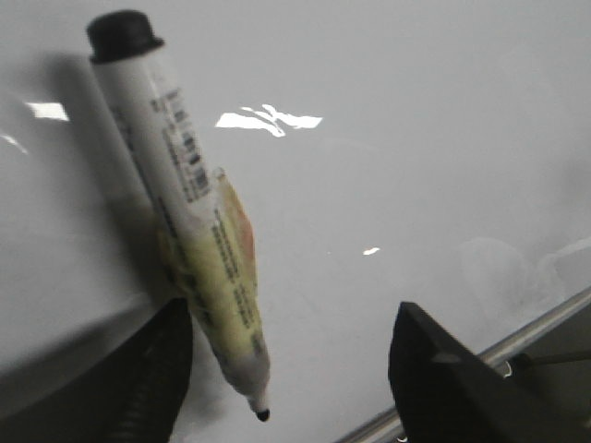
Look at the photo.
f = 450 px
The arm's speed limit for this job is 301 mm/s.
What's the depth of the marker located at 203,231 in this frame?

around 11.2 cm

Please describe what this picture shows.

A marker-like pen with printed text lies over a small orange and yellow item on a shiny grey surface, with two dark gripper fingers at the bottom edge.

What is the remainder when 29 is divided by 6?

The remainder is 5, because 6 times 4 is 24 and 29 minus 24 is 5.

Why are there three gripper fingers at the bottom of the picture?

There are only two gripper fingers visible at the bottom of the picture, not three.

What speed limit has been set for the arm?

301 mm/s.

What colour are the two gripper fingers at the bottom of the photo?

The two gripper fingers are black.

